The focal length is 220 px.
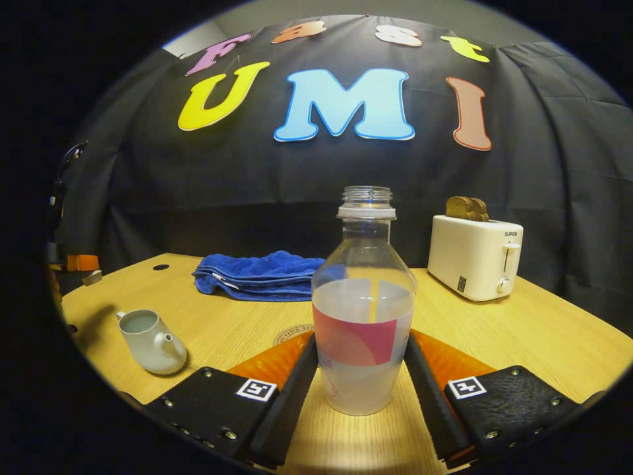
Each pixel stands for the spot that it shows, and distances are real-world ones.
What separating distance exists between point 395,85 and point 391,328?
648 millimetres

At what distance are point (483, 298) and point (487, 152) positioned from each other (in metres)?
0.45

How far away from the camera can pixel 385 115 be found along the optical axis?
0.44m

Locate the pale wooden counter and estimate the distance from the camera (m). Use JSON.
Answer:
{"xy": [530, 330], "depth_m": 0.154}

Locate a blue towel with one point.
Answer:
(260, 274)

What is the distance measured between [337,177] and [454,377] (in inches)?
19.11

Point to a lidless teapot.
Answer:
(151,342)

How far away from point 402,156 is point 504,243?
327 millimetres

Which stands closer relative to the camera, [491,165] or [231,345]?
[231,345]

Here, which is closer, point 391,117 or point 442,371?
point 442,371

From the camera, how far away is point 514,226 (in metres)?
0.24

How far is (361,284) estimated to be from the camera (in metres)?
0.09

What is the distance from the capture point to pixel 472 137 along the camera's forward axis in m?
0.40

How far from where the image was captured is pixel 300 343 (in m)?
0.12

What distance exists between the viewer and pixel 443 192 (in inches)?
17.49

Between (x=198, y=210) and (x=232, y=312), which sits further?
(x=198, y=210)

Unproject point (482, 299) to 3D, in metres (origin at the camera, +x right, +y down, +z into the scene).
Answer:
(0.277, 0.121, 0.267)

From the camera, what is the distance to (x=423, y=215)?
0.47 meters

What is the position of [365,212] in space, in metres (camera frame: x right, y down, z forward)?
(0.022, -0.013, 0.095)

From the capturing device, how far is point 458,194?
438mm
